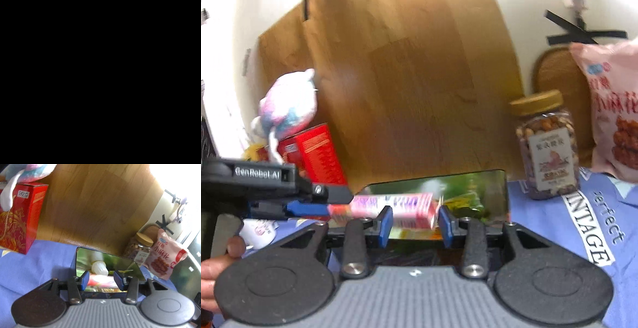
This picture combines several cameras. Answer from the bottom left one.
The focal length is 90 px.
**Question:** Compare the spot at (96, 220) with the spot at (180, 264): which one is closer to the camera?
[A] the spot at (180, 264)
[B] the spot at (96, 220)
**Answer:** B

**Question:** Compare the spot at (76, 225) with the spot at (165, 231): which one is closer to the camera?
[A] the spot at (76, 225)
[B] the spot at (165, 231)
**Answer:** A

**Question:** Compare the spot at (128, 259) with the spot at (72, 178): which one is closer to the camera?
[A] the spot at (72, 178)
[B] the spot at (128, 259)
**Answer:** A

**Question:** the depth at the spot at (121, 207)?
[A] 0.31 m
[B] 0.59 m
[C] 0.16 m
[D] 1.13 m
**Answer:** A

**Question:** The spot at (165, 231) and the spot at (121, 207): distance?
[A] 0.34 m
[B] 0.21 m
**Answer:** A

